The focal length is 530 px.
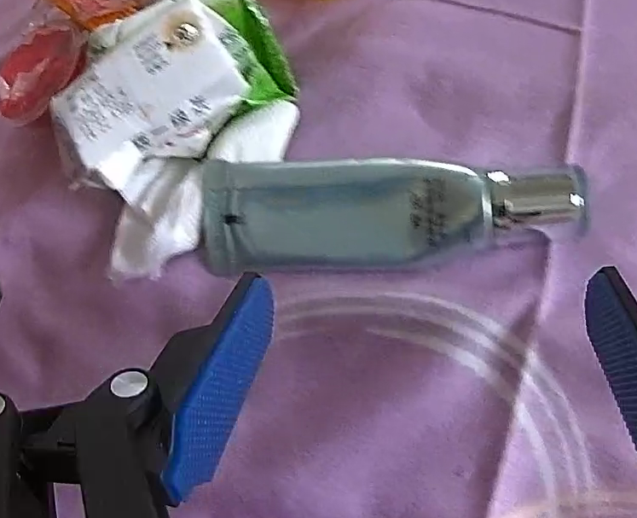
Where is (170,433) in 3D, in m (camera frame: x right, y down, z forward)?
(-0.024, 0.028, 0.079)

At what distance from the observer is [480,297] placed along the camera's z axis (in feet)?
0.486

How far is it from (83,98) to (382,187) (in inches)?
3.70

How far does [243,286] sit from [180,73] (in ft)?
0.211

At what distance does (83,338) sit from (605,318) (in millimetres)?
172

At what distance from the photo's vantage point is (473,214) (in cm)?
14.7

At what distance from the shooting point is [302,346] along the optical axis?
0.523 ft

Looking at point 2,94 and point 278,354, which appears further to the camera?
point 2,94

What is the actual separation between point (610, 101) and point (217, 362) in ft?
0.505

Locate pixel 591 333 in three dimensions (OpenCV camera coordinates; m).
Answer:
(0.059, 0.019, 0.105)

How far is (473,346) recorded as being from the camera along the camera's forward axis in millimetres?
144

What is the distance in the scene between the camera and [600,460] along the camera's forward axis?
126 mm

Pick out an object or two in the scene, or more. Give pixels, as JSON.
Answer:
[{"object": "clear bottle", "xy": [378, 214]}]

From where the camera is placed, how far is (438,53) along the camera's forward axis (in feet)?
0.599

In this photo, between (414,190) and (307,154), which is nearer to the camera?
(414,190)

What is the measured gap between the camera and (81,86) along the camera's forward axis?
135 millimetres

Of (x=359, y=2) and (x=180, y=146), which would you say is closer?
(x=180, y=146)

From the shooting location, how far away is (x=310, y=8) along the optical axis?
0.209m
